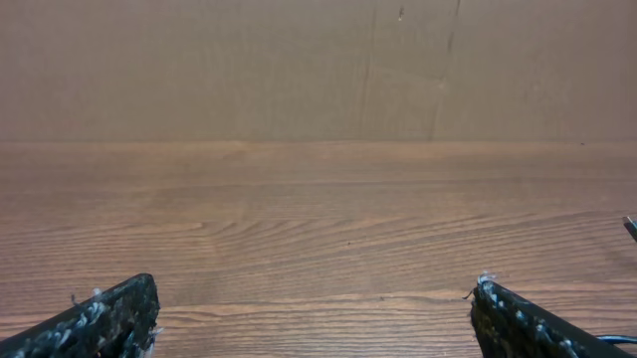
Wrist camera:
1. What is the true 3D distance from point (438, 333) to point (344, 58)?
0.455 metres
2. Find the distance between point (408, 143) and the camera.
0.633 metres
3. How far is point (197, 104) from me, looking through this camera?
0.576 metres
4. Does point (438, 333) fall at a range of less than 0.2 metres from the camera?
no
